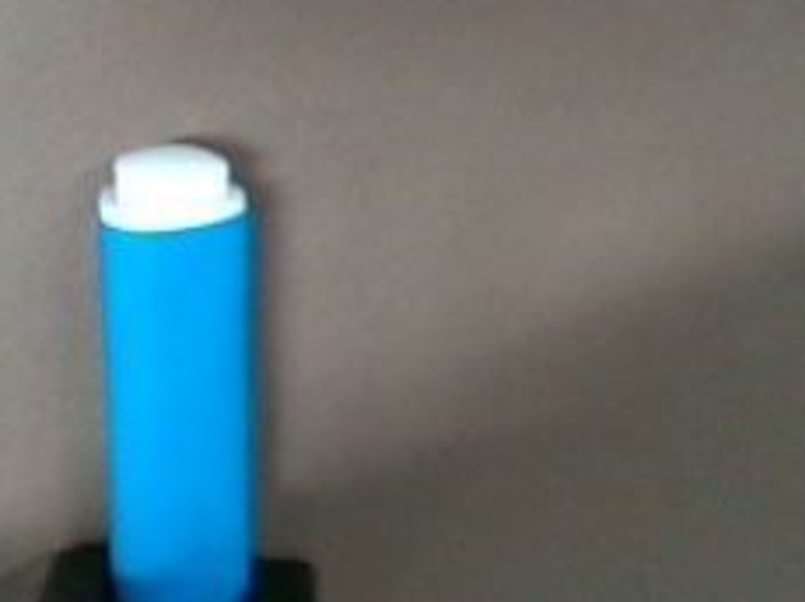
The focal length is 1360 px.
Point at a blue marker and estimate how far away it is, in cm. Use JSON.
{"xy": [173, 215], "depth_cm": 13.6}
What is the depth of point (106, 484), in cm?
15.5
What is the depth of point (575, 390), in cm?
15.1
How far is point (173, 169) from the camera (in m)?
0.14
